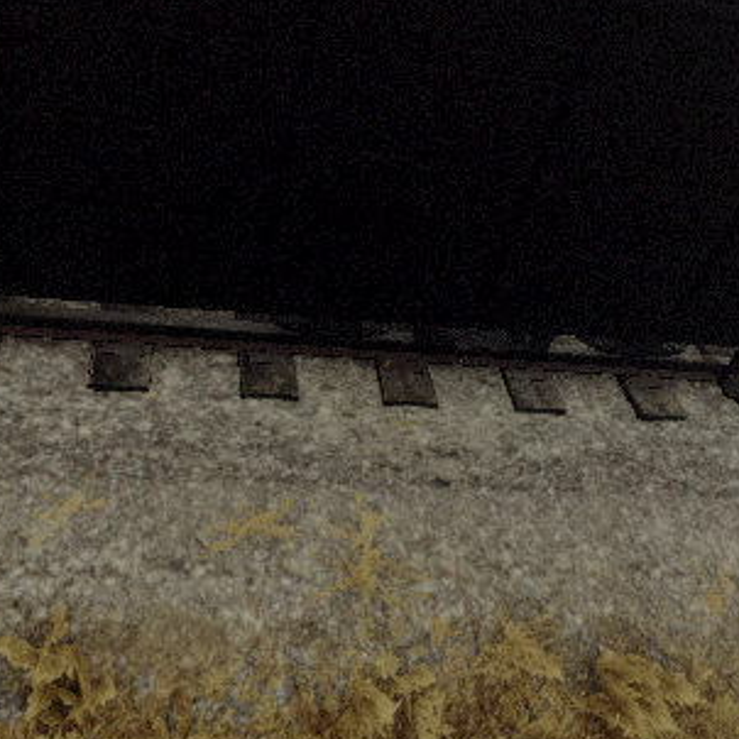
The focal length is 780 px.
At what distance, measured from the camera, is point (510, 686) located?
16.8 feet

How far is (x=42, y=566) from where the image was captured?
4585 millimetres

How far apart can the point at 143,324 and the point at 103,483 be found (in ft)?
3.64

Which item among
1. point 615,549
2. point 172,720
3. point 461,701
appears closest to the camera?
point 172,720

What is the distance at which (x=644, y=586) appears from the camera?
5.61m

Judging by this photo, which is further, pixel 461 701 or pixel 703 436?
pixel 703 436

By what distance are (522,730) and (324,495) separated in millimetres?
1699

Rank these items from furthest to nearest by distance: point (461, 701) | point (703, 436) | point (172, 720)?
point (703, 436) → point (461, 701) → point (172, 720)

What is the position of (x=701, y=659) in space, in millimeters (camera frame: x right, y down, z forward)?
(2035, 1713, 5544)

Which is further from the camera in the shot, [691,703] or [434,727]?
[691,703]

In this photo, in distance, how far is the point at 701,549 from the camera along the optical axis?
5.94 meters

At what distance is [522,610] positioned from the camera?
5284 millimetres

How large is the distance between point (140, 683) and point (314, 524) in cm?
131

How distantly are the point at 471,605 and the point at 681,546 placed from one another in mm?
1693

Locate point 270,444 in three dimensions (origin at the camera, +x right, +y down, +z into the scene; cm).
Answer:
(-69, 45, 543)

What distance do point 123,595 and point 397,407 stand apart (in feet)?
7.35

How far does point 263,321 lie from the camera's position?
6.05 meters

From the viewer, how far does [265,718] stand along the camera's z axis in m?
4.69

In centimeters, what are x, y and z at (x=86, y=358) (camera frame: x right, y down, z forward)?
(-198, -11, 543)

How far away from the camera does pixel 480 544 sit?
5.47 meters

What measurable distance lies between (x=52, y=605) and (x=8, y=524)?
1.83 feet

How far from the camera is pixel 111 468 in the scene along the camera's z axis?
5074mm
